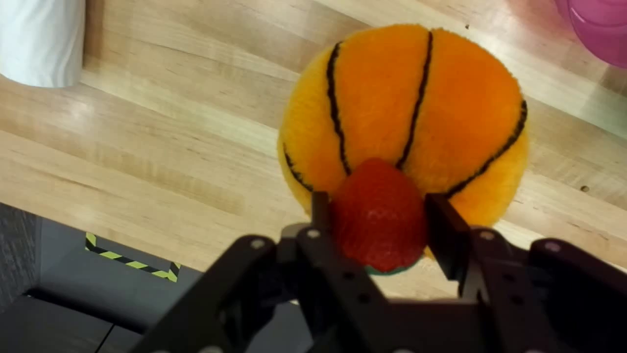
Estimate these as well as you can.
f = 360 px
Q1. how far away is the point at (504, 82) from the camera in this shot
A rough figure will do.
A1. 17 cm.

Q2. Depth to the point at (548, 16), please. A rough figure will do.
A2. 25 cm.

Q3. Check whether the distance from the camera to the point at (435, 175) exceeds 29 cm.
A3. No.

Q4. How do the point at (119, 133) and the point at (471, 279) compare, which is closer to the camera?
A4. The point at (471, 279).

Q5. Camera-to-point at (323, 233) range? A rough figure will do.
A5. 12 cm.

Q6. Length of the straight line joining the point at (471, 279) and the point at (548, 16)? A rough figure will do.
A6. 23 cm.

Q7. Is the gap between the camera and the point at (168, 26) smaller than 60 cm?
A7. Yes.

